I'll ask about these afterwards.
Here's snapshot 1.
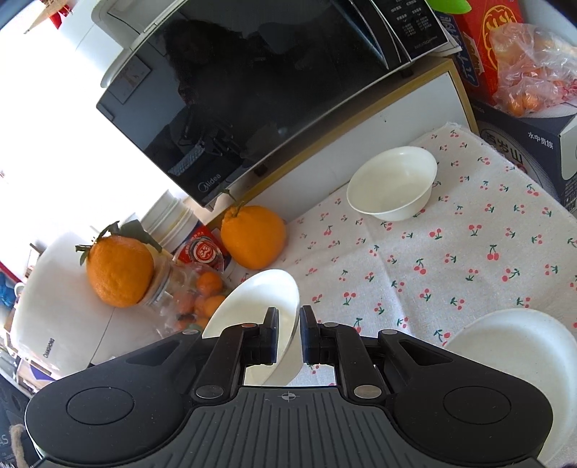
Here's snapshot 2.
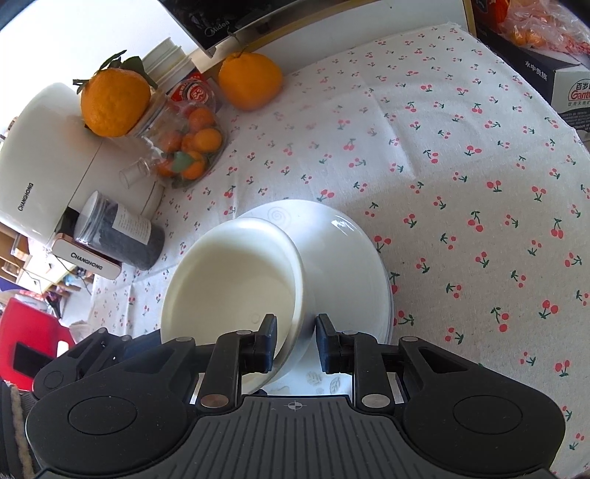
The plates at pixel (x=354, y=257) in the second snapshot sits sixteen centimetres from the camera.
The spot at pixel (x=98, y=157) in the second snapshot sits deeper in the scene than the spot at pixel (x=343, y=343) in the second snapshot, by twenty centimetres.
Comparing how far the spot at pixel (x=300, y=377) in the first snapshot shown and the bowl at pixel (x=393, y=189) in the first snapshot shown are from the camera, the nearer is the spot at pixel (x=300, y=377) in the first snapshot shown.
